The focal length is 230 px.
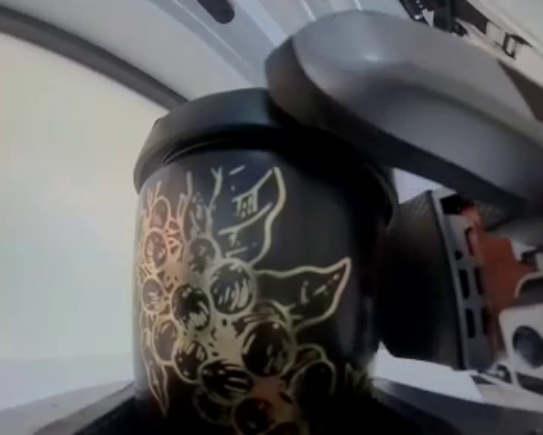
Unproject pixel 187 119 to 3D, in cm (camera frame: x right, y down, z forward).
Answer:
(-2.7, -3.4, 7.4)

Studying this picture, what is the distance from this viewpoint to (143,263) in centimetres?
7.2

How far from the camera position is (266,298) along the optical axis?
2.35 inches

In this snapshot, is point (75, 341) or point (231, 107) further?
point (75, 341)

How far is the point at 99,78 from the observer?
2.505 ft

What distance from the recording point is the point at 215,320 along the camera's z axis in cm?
5.8

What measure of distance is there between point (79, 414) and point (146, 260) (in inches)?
2.34

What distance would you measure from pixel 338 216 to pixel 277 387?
0.176ft

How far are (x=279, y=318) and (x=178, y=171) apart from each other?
0.184ft

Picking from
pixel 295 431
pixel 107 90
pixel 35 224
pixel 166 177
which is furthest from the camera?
pixel 107 90

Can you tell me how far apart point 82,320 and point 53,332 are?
9.9 cm

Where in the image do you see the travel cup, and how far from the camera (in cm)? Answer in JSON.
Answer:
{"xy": [241, 330], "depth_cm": 5.7}

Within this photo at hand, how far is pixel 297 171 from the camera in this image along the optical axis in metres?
0.068

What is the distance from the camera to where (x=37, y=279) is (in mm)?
442

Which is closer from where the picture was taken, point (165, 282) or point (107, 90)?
point (165, 282)

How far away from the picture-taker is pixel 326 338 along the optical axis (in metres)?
0.060

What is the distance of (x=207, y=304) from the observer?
5.9cm

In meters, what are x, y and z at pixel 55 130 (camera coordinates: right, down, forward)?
(-0.714, -0.340, 0.588)
